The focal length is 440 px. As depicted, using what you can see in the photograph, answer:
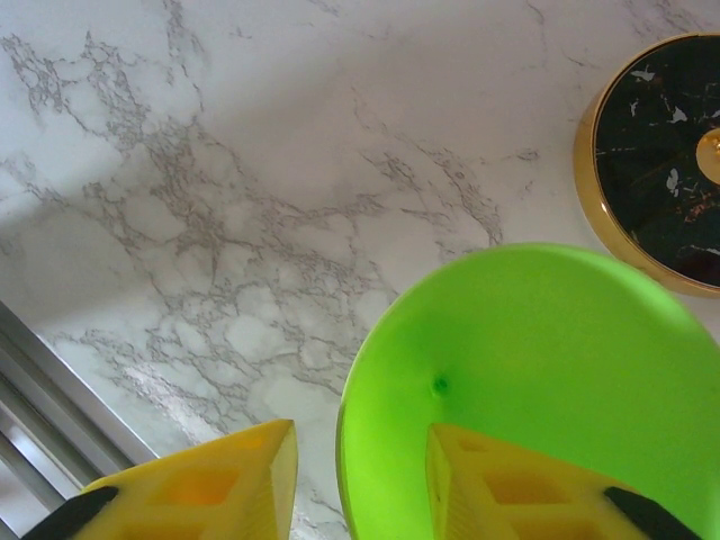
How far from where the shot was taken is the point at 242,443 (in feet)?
0.263

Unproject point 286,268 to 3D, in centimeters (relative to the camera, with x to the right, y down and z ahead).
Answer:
(-4.3, -0.3, 25.9)

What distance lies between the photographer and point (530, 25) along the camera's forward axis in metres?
0.282

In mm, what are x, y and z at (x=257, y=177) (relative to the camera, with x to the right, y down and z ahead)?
(-62, -58, 267)

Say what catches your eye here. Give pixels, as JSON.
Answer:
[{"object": "green wine glass", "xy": [529, 361]}]

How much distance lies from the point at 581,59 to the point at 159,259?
28.9 cm

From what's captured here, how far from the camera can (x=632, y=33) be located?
28.1cm

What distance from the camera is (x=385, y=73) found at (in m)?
0.277

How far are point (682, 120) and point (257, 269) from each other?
0.847 feet

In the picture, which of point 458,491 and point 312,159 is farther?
point 312,159

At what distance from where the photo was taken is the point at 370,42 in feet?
0.920

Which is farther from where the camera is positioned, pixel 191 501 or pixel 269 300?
pixel 269 300

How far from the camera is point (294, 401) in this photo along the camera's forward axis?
0.248 meters

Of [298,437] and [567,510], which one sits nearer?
[567,510]

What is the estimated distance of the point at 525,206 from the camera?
26.4cm

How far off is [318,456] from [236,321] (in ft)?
0.290

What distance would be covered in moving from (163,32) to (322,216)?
16.1cm

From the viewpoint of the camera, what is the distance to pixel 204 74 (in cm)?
27.8
